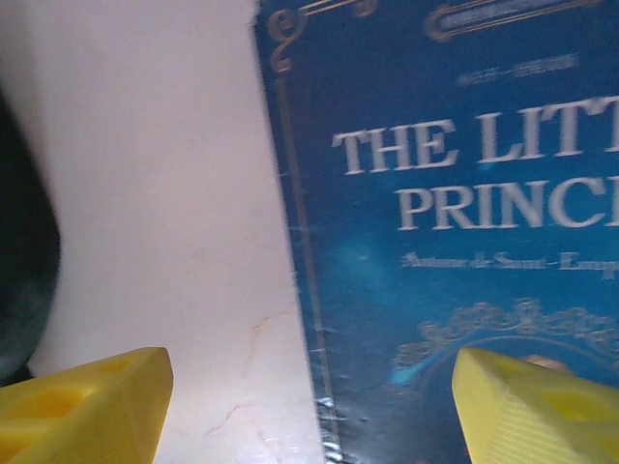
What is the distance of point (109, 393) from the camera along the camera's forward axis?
6.9 cm

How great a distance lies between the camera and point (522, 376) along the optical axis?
0.246 ft

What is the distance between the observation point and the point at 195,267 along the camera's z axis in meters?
0.17

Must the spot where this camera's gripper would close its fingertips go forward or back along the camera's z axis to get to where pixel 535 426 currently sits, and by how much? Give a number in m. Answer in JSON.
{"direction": "back", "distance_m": 0.032}

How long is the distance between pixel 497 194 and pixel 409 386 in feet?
0.24

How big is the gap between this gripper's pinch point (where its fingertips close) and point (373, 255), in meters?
0.05

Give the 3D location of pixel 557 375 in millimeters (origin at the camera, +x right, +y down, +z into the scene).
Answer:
(51, 29, 76)

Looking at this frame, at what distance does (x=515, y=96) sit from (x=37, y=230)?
0.713 feet

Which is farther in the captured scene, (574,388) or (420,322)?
(420,322)

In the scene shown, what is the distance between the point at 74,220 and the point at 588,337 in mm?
222

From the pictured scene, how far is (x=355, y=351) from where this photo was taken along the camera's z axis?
0.467 feet

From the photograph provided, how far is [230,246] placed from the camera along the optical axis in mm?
161

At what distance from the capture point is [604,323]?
0.349 ft

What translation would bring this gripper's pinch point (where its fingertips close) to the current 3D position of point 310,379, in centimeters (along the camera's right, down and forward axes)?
(0.0, 2.8, 6.4)

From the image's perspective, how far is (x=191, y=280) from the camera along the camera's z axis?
17.6 cm

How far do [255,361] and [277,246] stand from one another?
61 millimetres

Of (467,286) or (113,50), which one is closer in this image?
(467,286)

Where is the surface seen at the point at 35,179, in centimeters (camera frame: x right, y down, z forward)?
(-13.9, -2.6, 19.3)

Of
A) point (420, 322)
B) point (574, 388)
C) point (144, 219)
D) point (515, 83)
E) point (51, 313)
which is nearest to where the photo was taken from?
point (574, 388)

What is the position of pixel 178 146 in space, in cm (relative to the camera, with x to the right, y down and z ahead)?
(-5.3, -3.5, 15.6)

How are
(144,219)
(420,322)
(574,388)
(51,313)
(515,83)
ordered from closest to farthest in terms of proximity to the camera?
(574,388) → (515,83) → (420,322) → (144,219) → (51,313)

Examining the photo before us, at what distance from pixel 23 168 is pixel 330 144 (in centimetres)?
16.4

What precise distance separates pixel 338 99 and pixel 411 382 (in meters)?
0.10

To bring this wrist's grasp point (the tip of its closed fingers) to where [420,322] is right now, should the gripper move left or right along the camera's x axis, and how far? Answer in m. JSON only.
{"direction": "right", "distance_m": 0.037}

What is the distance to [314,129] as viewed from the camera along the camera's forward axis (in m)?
0.12

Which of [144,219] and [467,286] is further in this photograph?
[144,219]

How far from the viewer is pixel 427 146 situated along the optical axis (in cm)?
11.1
